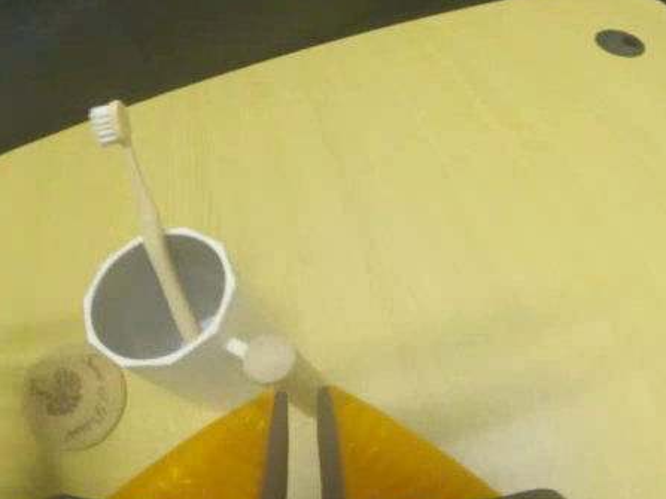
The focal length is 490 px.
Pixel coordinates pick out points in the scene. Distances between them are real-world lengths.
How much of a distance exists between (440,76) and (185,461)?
0.40 meters

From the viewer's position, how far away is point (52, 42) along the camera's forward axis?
424 millimetres

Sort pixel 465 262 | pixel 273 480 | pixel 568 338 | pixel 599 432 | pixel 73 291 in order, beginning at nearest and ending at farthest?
pixel 273 480 → pixel 599 432 → pixel 568 338 → pixel 465 262 → pixel 73 291

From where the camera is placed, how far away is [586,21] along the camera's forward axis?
42.5 centimetres

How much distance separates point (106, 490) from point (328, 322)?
0.571 feet

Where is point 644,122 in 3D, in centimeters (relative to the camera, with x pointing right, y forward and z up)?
(25.3, 32.5, 10.7)

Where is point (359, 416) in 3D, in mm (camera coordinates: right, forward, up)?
(8, 132, -53)

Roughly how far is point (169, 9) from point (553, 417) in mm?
511

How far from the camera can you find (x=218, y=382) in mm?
200

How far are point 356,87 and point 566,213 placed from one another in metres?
0.23

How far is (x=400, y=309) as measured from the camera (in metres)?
0.28

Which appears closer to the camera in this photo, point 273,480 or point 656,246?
point 273,480

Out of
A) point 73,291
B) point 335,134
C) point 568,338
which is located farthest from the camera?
point 335,134

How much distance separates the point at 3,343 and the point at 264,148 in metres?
0.28

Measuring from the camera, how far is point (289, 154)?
38.2cm

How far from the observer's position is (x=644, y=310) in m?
0.24

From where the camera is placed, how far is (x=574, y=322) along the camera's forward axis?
0.25 m

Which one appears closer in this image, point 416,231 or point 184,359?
point 184,359

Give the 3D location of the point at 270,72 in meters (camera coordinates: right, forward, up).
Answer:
(-0.061, 0.467, 0.205)

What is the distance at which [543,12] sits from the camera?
0.45m

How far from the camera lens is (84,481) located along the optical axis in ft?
0.76

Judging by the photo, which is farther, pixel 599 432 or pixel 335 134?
pixel 335 134

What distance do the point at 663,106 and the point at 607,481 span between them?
0.33 meters
